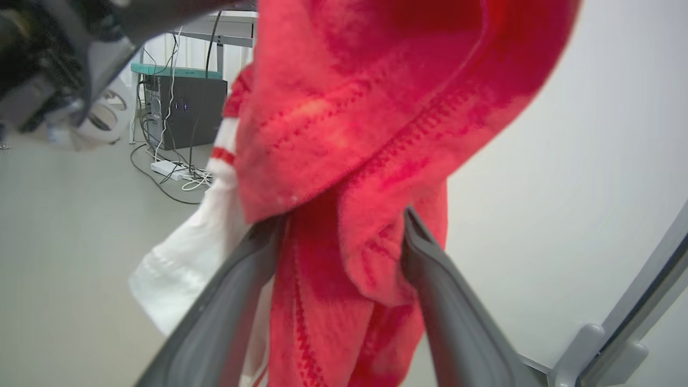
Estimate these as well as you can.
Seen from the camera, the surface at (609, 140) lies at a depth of 45 cm.
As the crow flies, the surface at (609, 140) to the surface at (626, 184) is 9 cm.
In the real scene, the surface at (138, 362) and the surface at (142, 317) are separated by 13 cm, point to point.
